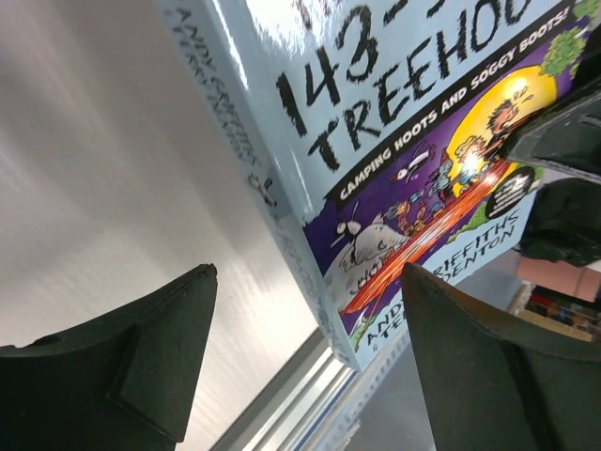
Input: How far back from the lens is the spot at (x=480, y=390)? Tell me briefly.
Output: In camera coordinates, the spot at (x=480, y=390) has a depth of 8 cm.
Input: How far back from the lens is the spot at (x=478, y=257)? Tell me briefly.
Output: In camera coordinates, the spot at (x=478, y=257) has a depth of 21 cm.
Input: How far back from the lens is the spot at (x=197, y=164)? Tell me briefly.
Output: In camera coordinates, the spot at (x=197, y=164) has a depth of 18 cm.
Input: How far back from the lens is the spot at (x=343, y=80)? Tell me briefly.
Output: In camera coordinates, the spot at (x=343, y=80) has a depth of 10 cm.
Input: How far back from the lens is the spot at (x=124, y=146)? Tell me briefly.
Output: In camera coordinates, the spot at (x=124, y=146) has a depth of 16 cm.
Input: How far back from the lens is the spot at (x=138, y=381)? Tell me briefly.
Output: In camera coordinates, the spot at (x=138, y=381) has a depth of 8 cm.
